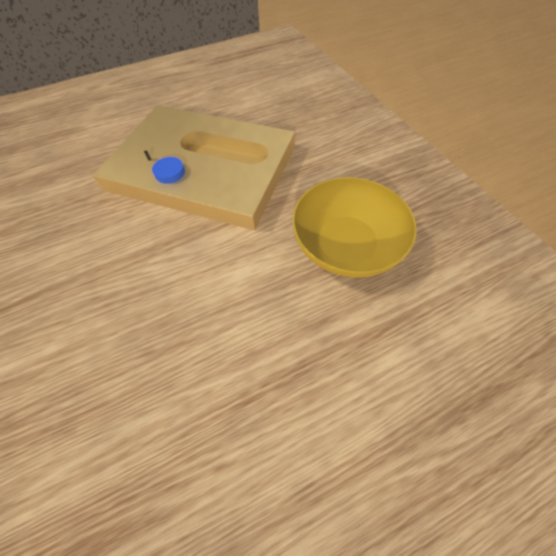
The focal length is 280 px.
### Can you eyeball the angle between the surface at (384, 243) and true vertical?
61 degrees

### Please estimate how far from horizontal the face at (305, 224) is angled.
40 degrees

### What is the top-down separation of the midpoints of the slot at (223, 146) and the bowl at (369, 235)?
19.3cm

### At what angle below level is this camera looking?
61 degrees

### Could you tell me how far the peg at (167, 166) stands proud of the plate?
0.9cm

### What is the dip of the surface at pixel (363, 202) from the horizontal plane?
41 degrees

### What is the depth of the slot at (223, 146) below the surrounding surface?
1.8cm

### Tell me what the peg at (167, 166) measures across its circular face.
3.5cm

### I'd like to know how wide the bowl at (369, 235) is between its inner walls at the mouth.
11.6cm

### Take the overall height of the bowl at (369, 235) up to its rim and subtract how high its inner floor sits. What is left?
3.1cm

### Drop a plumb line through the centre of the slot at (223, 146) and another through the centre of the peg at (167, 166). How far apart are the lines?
7.4cm

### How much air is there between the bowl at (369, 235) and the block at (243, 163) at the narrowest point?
4.2cm

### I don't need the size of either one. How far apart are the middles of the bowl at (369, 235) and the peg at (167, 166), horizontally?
21.9cm

